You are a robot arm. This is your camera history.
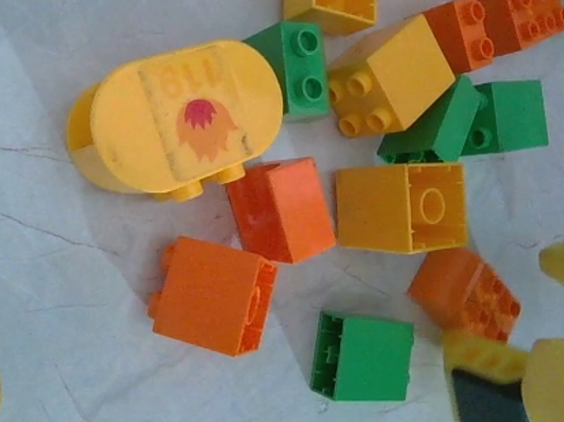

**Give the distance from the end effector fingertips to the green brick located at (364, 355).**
~0.127 meters

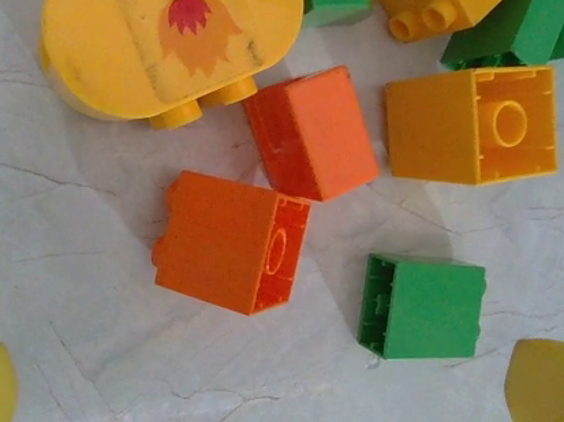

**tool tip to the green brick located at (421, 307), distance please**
~0.096 meters

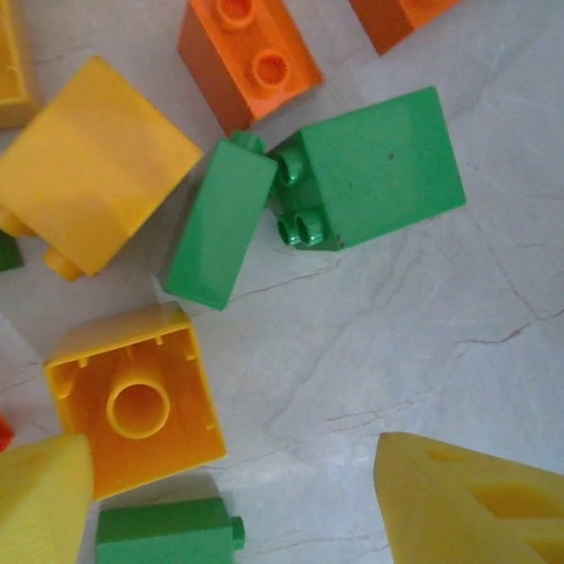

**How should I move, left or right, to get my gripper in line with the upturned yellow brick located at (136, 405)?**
Left

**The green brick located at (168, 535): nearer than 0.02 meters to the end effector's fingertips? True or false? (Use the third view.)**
False

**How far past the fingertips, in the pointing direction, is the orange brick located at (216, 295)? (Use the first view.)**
~0.064 meters

